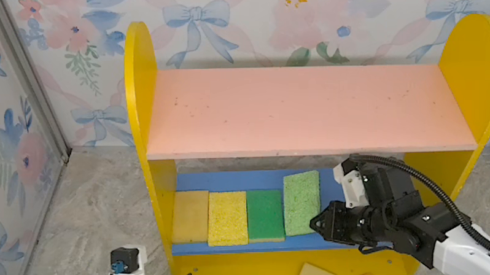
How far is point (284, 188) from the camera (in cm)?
88.3
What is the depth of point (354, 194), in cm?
76.7
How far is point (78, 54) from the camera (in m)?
1.045
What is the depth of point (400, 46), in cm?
103.6
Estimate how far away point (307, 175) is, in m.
0.863
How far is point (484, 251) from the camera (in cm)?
54.7
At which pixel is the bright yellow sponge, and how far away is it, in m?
(228, 221), 0.892 m
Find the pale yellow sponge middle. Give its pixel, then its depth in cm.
(190, 207), 90.9 cm
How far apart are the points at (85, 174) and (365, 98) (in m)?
0.770
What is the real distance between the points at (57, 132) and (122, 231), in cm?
35.1
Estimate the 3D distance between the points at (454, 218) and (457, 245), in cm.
3.4
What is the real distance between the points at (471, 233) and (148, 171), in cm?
45.1
